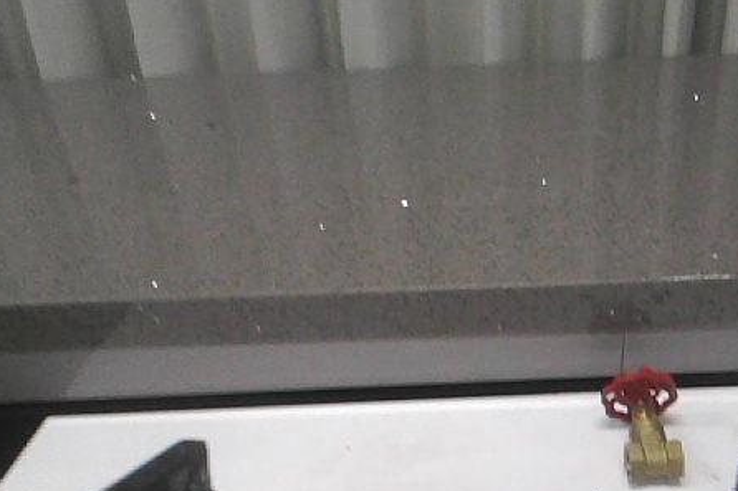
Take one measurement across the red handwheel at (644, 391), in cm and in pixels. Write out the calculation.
Actual span ≈ 5.2 cm
Edges: (602, 400), (675, 386)
Span in the image = √((675 - 602)² + (400 - 386)²) = 74 px
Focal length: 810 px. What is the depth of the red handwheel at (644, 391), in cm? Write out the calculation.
Distance from the camera = focal length × actual span / span in the image = 810 × 5.2 / 74 = 56.9 cm
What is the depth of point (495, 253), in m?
0.593
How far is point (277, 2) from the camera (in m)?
1.063
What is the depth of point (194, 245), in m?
0.627
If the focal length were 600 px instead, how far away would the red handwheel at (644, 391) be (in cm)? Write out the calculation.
Distance from the camera = focal length × actual span / span in the image = 600 × 5.2 / 74 = 42.2 cm
